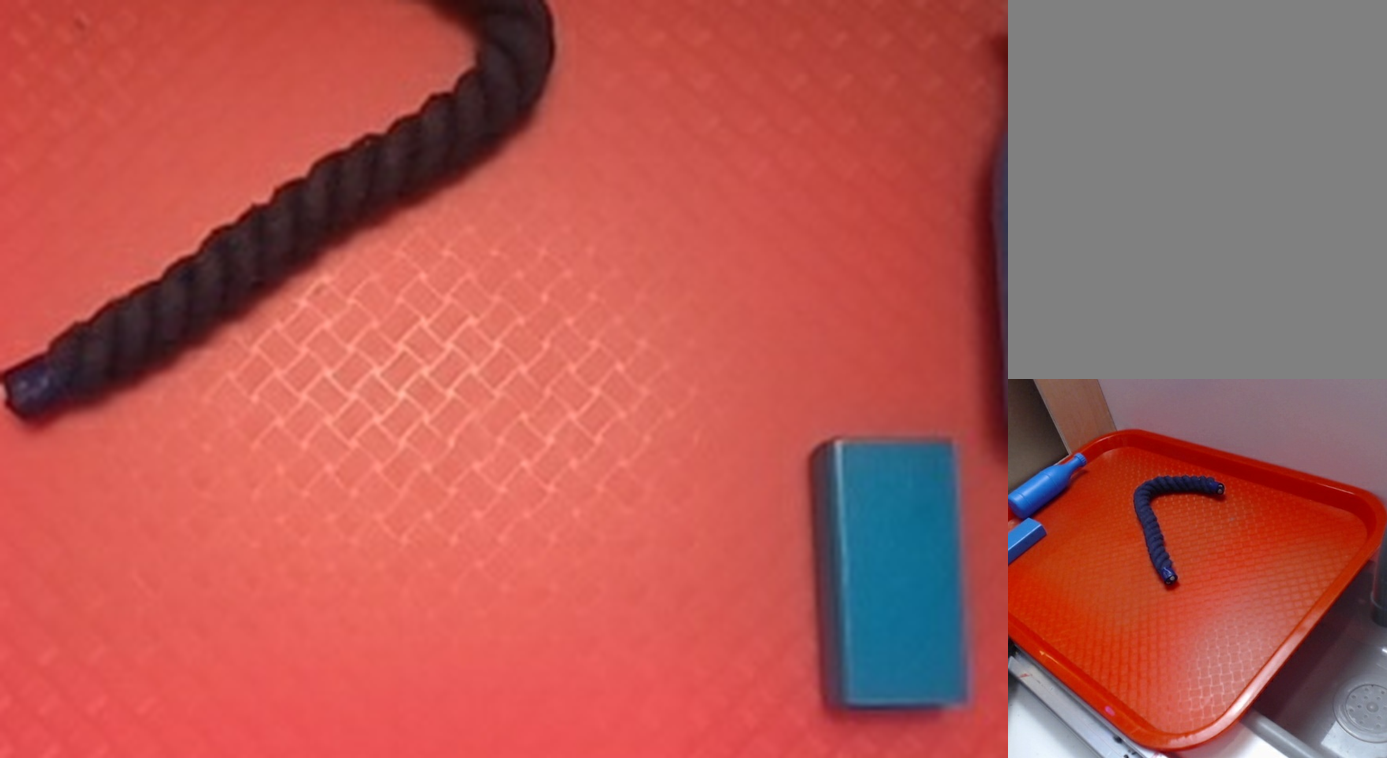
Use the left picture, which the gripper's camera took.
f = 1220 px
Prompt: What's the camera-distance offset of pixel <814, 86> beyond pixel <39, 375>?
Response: 5.3 centimetres.

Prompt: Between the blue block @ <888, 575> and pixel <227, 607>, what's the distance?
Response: 15.9 centimetres.

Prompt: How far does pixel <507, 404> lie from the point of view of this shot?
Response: 31.0 centimetres.

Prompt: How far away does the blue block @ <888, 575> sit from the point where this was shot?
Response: 29.8 centimetres.

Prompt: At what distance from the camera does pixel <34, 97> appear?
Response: 31.1 centimetres.

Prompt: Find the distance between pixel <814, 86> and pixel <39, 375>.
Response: 21.3 centimetres.

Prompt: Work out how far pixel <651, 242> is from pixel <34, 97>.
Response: 16.2 centimetres.

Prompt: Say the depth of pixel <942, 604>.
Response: 29.9 centimetres.

